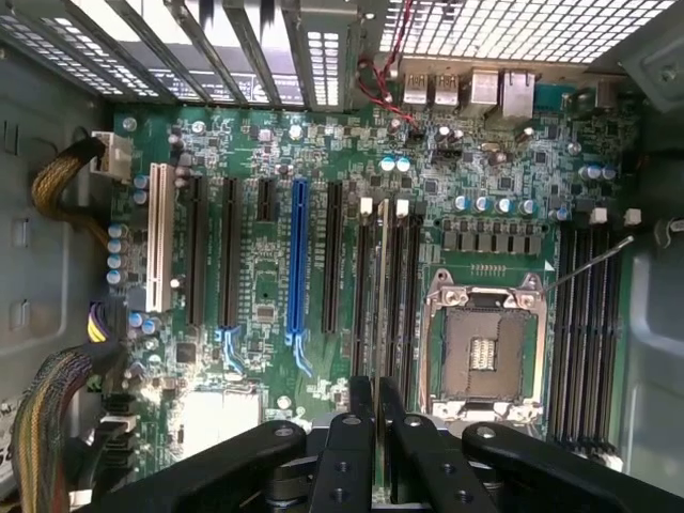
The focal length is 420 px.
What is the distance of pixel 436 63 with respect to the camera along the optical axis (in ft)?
0.728

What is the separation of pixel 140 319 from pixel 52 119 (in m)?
0.116

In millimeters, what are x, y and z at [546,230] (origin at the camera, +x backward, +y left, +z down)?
(-256, -126, -19)

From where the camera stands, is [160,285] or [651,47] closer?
[651,47]

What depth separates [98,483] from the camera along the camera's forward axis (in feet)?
0.734

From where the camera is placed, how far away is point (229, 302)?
0.248 metres

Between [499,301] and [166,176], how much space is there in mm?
210

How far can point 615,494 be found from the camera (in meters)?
0.076

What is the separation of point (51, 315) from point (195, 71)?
14.6cm

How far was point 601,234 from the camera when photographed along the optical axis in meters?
0.252

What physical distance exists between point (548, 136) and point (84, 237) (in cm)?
28.0

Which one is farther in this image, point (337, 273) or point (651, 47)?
point (337, 273)

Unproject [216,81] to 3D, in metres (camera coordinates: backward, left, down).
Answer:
(-0.217, 0.065, -0.093)

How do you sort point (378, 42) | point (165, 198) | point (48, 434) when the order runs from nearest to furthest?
point (48, 434), point (378, 42), point (165, 198)

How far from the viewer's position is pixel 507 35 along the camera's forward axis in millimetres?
190

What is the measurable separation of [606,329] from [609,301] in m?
0.017

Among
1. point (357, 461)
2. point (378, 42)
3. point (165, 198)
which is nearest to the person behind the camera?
point (357, 461)

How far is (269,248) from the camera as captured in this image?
256mm

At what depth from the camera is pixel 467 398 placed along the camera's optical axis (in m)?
0.258

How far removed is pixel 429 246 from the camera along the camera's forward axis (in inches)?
10.10

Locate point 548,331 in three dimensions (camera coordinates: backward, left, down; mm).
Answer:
(-259, -129, 44)
